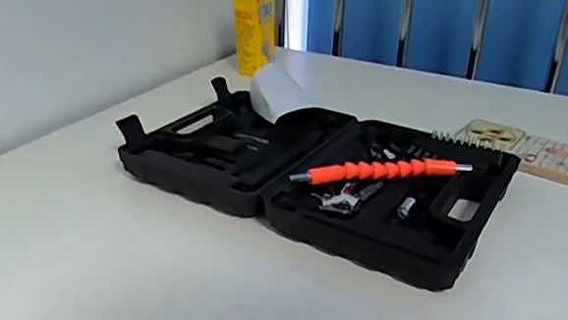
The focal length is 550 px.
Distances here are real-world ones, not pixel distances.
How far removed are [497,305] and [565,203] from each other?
0.206 m

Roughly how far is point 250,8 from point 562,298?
0.569 meters

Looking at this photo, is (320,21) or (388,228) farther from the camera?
(320,21)

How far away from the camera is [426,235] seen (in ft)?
1.443

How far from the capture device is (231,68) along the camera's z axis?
2.860 ft

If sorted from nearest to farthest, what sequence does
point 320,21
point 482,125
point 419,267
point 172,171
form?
1. point 419,267
2. point 172,171
3. point 482,125
4. point 320,21

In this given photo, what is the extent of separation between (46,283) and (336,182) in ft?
0.827

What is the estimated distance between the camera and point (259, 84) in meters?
0.652

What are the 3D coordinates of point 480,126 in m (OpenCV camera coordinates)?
(0.226, -0.039, 0.634)

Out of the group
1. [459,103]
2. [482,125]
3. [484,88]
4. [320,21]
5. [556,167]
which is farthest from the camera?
[320,21]

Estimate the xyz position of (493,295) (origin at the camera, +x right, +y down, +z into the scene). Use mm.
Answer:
(272, 176, 712)

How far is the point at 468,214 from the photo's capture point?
53.1 cm

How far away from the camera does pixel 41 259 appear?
0.412 metres

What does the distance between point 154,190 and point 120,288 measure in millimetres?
138

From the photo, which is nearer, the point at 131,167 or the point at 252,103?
the point at 131,167

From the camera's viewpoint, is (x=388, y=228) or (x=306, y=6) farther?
(x=306, y=6)

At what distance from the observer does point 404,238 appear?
44.2 cm

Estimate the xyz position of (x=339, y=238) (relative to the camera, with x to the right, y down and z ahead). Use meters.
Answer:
(0.043, 0.060, 0.423)

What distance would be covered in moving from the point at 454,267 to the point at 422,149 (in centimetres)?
18.3

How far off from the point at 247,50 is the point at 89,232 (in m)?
0.451

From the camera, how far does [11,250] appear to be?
0.421 m

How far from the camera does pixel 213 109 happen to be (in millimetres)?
646

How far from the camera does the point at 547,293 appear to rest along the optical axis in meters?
0.686
